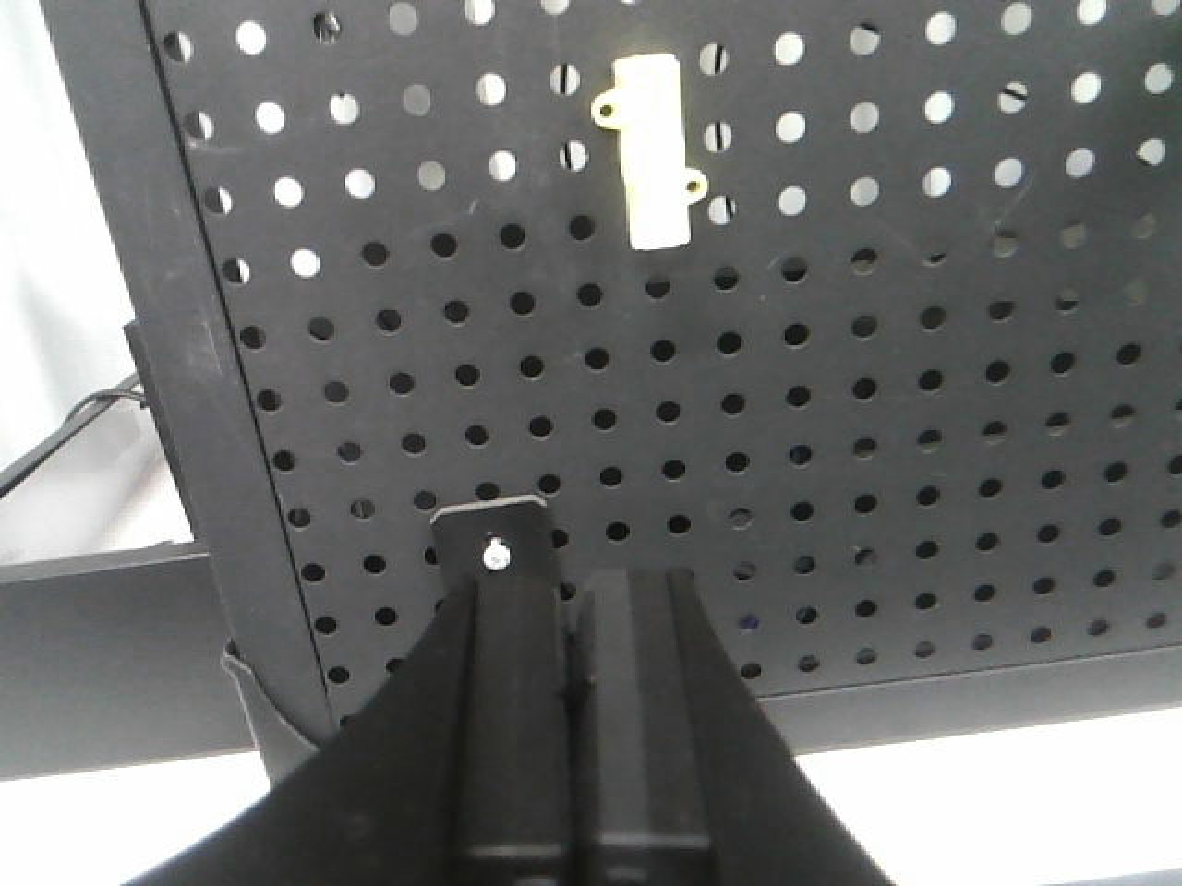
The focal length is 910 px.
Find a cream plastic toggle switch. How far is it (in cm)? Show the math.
Location: (651, 150)
Opposite edges: (628, 58), (672, 249)
Size in pixels = √((672 − 628)² + (249 − 58)²) = 196 px
Physical size ≈ 3.9 cm
Distance from the camera = focal length × physical size ÷ size in pixels = 910 × 3.9 ÷ 196 = 18.1 cm
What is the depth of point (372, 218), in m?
0.200
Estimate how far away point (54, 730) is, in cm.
27.9
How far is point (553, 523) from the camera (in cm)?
22.8
